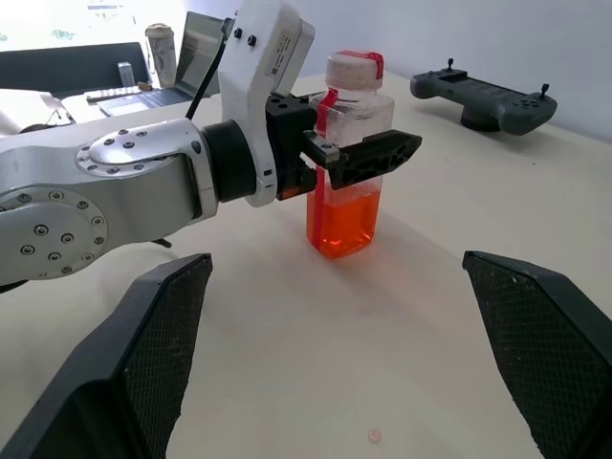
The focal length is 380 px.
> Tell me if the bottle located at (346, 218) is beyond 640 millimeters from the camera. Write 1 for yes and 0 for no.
0
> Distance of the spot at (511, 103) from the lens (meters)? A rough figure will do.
It's roughly 0.49 meters from the lens.
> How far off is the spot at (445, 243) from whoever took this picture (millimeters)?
348 millimeters.
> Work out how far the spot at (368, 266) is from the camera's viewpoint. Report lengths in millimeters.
Roughly 322 millimeters.
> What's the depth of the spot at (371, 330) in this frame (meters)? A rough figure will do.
Roughly 0.27 meters from the viewpoint.
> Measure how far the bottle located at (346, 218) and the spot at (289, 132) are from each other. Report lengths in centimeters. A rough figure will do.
approx 10 centimeters
